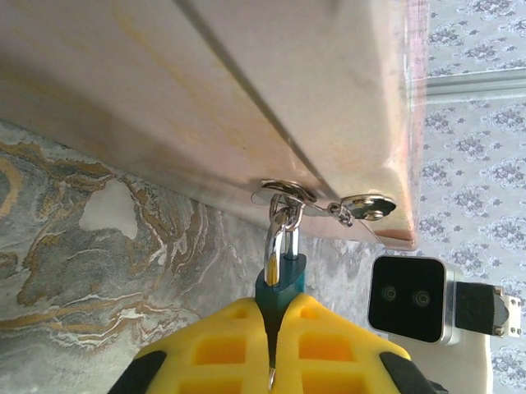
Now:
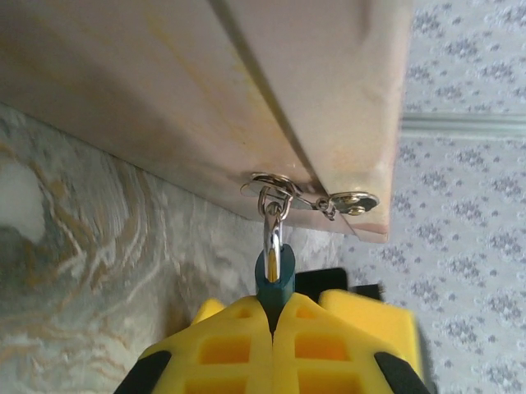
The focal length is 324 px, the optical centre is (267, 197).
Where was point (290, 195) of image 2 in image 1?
moved
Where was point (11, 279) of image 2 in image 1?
[120, 268]
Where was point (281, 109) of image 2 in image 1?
moved
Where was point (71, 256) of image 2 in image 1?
[156, 248]
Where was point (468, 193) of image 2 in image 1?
[508, 155]
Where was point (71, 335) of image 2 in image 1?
[162, 310]
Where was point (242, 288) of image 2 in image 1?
hidden
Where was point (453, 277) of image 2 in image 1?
[496, 243]
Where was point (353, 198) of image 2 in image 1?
moved
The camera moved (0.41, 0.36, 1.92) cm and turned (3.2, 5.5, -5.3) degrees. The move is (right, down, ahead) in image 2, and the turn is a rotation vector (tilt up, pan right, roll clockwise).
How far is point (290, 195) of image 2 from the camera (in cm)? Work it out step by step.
Same point in image 1: it moved, so can't triangulate
Estimated depth ≈ 8.7 cm
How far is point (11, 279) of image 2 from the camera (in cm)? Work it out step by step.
Same point in image 1: (120, 268)
Lens distortion: small
Without the rotation = (120, 268) rotated by (-3.2, -5.5, 5.3) degrees = (71, 275)
Parallax in x = 71 − 11 = 60 px
Pixels from centre = 71 − 267 = -196 px
Depth = (focal length × move right − pixels from centre × move ahead) ÷ parallax = (324 × 0.41 − (-196) × 1.92) ÷ 60 = (132.84 − (-376.32)) ÷ 60 = 509.16 ÷ 60 = 8.5 cm
